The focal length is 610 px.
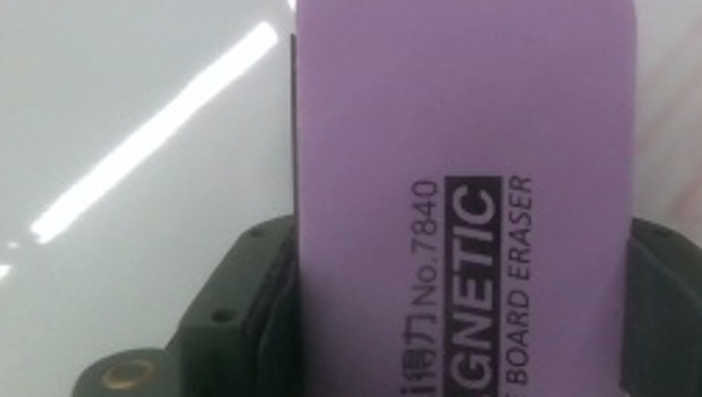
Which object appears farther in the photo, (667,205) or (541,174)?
(667,205)

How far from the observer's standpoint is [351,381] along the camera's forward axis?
0.258 ft

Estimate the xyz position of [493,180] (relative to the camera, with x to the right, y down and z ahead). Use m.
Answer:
(0.019, -0.002, 0.078)

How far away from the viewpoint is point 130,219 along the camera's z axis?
11.1 centimetres

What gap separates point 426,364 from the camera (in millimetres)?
78

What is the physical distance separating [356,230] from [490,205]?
0.02 m

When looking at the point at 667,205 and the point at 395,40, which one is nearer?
the point at 395,40

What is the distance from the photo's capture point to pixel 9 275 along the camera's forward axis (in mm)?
110

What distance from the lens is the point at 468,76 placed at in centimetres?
7.8

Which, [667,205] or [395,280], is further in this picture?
[667,205]

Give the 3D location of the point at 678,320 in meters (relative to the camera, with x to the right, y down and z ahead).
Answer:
(0.038, 0.014, 0.068)

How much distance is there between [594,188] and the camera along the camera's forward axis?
7.9 cm

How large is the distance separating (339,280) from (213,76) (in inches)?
2.02

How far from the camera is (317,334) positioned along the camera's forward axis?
3.12 inches

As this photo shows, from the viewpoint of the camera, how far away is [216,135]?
11.1cm

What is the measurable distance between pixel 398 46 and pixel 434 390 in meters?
0.04

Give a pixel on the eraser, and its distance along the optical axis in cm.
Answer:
(462, 236), 7.9 cm

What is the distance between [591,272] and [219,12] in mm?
77
